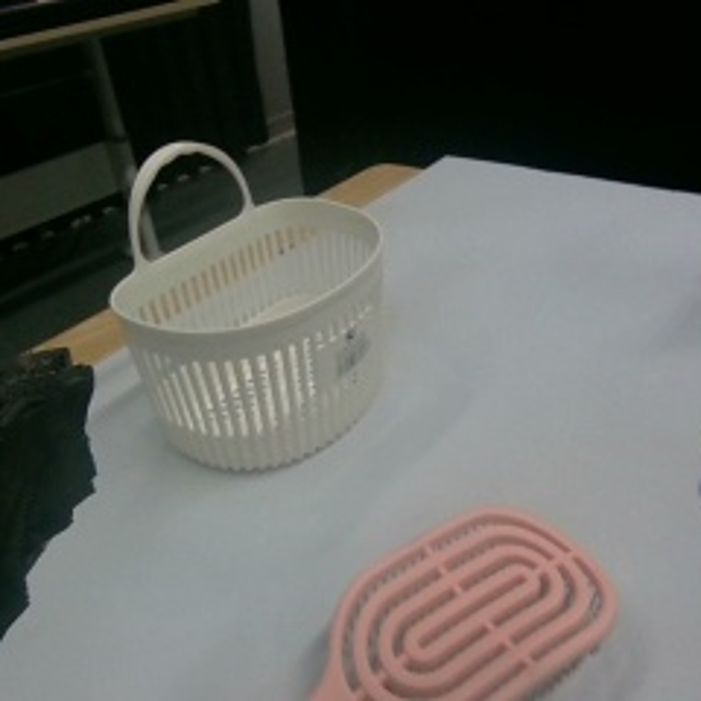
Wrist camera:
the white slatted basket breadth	14.7 cm
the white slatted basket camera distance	29.9 cm
